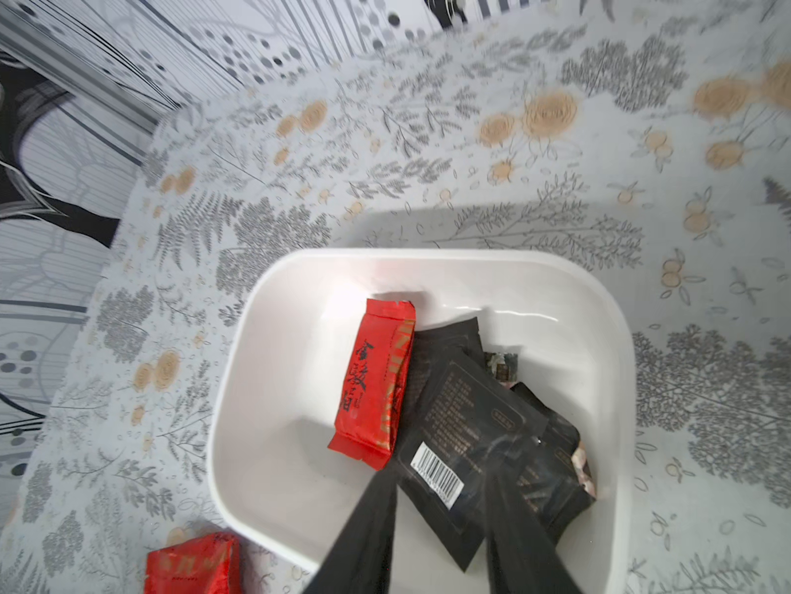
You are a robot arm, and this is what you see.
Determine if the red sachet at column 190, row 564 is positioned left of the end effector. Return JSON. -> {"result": true}
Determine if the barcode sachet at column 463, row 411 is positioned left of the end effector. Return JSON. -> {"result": false}
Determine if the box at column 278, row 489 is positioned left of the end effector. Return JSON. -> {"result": true}
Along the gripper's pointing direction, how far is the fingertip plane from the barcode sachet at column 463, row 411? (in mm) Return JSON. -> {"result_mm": 89}
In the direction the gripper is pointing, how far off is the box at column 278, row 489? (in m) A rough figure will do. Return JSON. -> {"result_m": 0.08}
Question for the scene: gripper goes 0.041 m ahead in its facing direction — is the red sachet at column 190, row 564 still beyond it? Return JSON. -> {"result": true}
